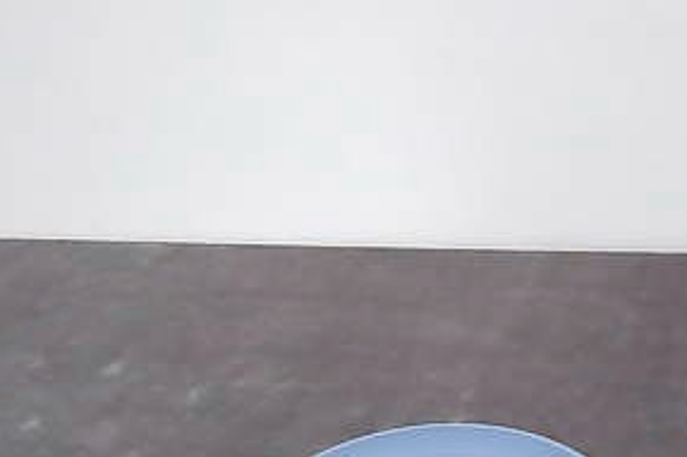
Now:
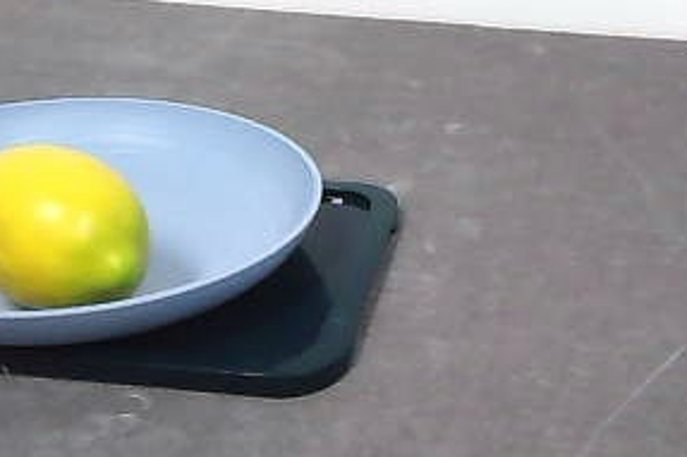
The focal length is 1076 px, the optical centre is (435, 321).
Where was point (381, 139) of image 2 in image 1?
[684, 427]
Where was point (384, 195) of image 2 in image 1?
out of view
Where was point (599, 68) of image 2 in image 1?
out of view
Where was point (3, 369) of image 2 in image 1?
out of view
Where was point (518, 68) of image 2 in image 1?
out of view
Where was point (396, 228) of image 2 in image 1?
out of view
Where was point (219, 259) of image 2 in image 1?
out of view
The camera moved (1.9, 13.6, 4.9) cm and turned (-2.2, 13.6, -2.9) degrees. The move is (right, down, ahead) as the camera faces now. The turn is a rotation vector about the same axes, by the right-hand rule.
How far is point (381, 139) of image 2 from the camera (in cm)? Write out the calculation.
Match in image 1: (684, 427)
Lens distortion: small
Corrected for the turn = (684, 427) rotated by (2.2, -13.6, 2.9) degrees = (420, 389)
Parallax in y = 389 − 139 = 250 px
Pixels from centre = 389 − 321 = 68 px
Depth = (focal length × move down − pixels from centre × move ahead) / parallax = (1076 × 13.6 − 68 × 4.9) / 250 = (14633.6 − 333.2) / 250 = 14300.4 / 250 = 57.2 cm
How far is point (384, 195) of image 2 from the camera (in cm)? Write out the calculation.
Match in image 1: out of view, so can't triangulate
Estimated depth ≈ 49.6 cm
